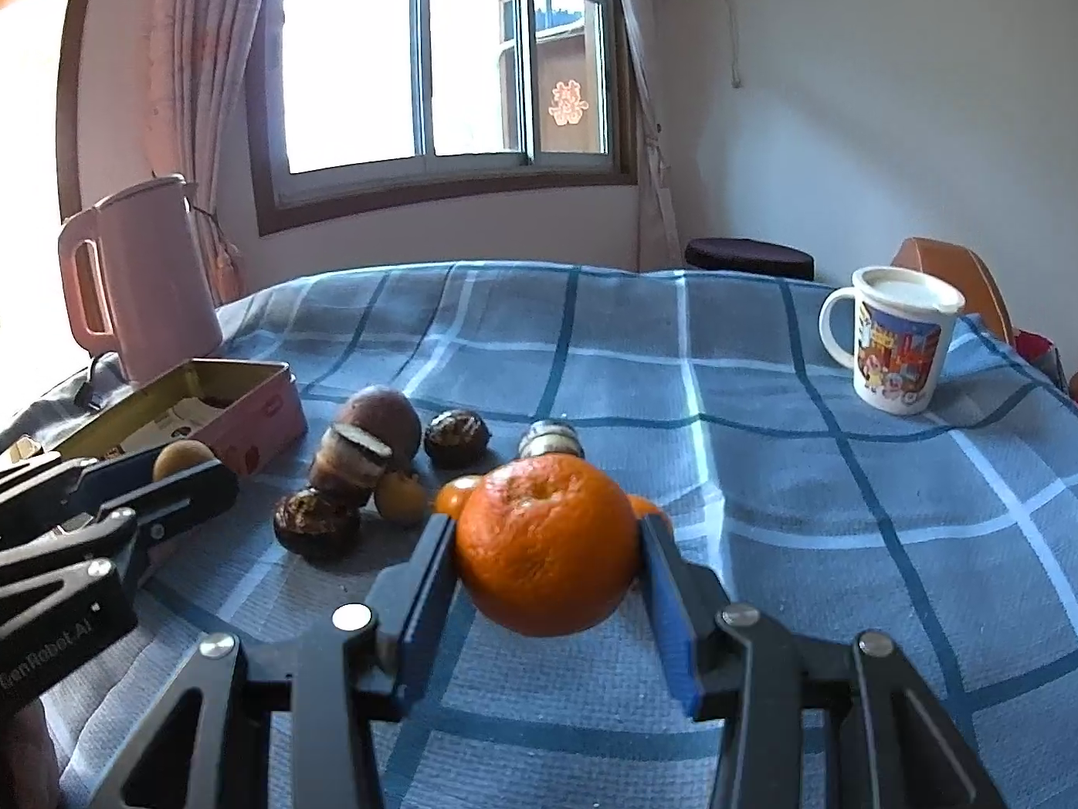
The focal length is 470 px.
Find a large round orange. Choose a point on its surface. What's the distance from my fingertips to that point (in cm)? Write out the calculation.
Where the fingertips would meet: at (546, 535), depth ≈ 12.9 cm
Large round orange: at (547, 537), depth ≈ 9.8 cm
Forward = object depth - fingertip depth = 9.8 - 12.9 = -3.1 cm
Right of the fingertips ≈ 0.0 cm
Down from the fingertips ≈ -0.8 cm
Total distance = √(forward² + right² + down²) = √((-3.1)² + 0.0² + (-0.8)²) = 3.2 cm
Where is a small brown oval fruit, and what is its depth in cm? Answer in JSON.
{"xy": [186, 453], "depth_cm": 13.0}
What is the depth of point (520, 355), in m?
0.394
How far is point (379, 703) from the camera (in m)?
0.063
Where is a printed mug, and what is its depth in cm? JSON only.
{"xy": [903, 310], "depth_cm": 25.5}
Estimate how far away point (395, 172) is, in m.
1.358
